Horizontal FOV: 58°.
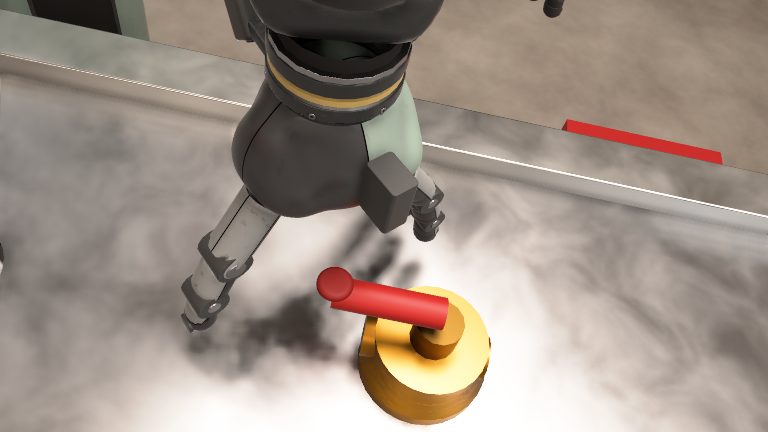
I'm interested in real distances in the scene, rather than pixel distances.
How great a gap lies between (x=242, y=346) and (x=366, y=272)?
95 mm

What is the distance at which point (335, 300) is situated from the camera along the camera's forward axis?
1.188ft

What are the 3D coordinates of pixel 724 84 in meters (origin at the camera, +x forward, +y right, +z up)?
(1.941, 0.957, 0.370)

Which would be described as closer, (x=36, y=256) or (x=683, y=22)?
(x=36, y=256)

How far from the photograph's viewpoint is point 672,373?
45.8 centimetres

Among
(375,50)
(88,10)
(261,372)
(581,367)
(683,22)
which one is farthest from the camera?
(683,22)

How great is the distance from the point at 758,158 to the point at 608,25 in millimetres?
559

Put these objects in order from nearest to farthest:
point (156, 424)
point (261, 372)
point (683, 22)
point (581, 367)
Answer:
1. point (156, 424)
2. point (261, 372)
3. point (581, 367)
4. point (683, 22)

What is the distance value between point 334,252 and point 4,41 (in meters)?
0.29

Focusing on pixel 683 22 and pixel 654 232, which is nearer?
pixel 654 232

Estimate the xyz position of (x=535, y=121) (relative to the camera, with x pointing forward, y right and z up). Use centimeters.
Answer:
(175.2, 38.5, 24.0)

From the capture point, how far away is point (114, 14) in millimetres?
1080

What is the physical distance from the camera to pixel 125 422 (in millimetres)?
389

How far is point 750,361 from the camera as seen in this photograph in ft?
1.55

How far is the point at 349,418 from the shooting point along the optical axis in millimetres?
409

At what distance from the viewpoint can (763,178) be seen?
0.54 metres

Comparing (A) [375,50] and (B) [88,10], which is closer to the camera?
(A) [375,50]

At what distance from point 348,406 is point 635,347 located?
0.20 metres

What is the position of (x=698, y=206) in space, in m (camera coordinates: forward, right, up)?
(0.521, 0.237, 0.007)

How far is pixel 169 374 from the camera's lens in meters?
0.41

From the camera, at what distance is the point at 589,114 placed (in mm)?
1795

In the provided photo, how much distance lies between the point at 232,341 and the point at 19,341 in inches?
4.82

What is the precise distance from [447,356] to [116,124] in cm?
29.3
